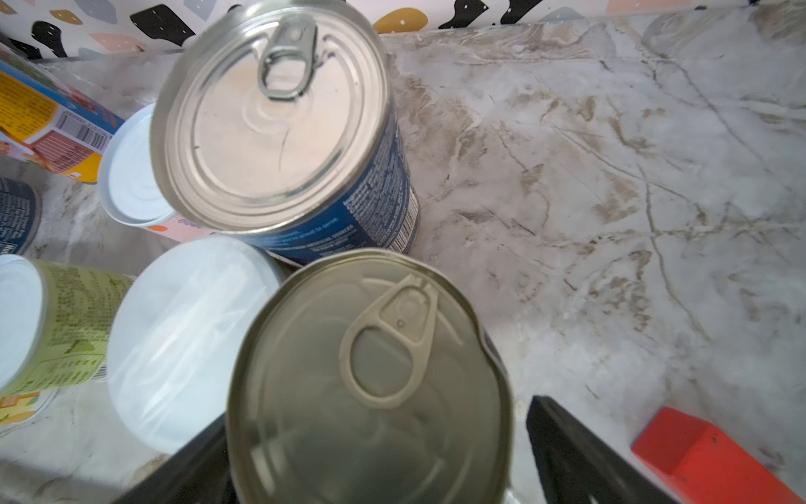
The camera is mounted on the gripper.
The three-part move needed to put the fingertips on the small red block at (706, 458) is 0.128 m to the right, 0.037 m down and 0.008 m forward.
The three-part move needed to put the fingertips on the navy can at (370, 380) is 0.007 m to the left, 0.029 m up and 0.013 m back.
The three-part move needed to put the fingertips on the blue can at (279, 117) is 0.042 m to the left, 0.082 m up and 0.043 m forward.
